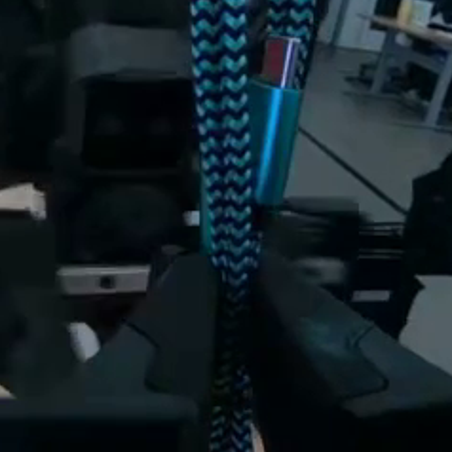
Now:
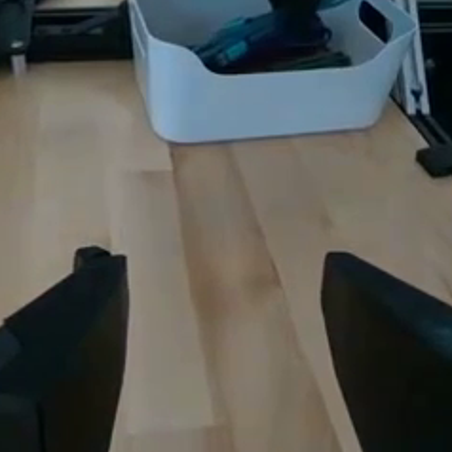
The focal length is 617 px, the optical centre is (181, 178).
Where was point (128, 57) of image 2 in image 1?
hidden
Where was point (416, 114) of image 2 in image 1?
hidden
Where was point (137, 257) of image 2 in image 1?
out of view
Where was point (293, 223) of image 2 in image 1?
hidden
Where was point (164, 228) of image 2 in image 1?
out of view
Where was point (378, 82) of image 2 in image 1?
hidden
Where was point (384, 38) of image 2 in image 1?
hidden
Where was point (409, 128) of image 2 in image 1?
hidden
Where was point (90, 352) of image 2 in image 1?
on the gripper
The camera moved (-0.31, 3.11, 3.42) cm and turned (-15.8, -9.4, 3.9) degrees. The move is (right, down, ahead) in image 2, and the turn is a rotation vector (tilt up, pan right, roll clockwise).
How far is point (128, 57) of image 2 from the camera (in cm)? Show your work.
Match in image 1: hidden, so can't triangulate
Estimated depth ≈ 55.3 cm
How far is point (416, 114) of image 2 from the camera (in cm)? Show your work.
Match in image 1: hidden, so can't triangulate
Estimated depth ≈ 49.3 cm
